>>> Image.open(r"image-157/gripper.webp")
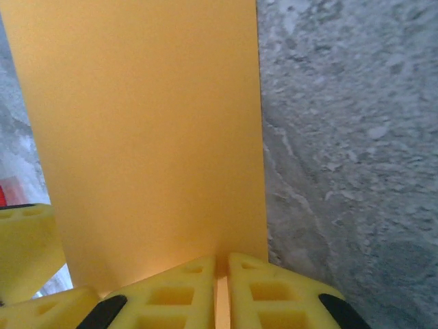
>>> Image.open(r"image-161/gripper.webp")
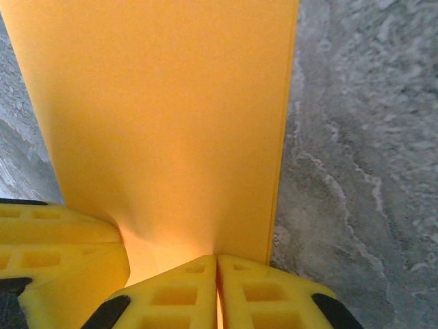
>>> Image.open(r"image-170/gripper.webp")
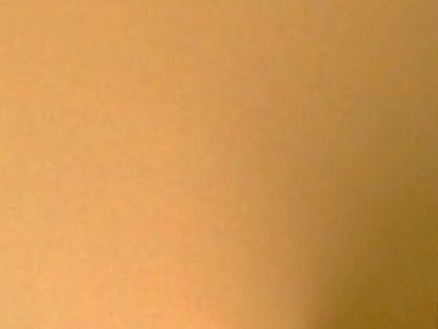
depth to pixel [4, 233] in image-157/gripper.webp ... 0.133 m
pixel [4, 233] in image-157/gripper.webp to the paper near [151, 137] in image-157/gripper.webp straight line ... 0.102 m
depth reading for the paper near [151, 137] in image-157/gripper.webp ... 0.094 m
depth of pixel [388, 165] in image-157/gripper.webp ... 0.061 m
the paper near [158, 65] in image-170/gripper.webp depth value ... 0.082 m
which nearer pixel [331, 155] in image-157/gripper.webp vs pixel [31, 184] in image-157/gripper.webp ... pixel [331, 155] in image-157/gripper.webp
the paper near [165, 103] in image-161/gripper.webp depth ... 0.077 m
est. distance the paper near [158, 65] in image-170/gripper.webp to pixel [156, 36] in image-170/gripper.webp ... 0.004 m
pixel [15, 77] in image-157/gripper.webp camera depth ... 0.226 m
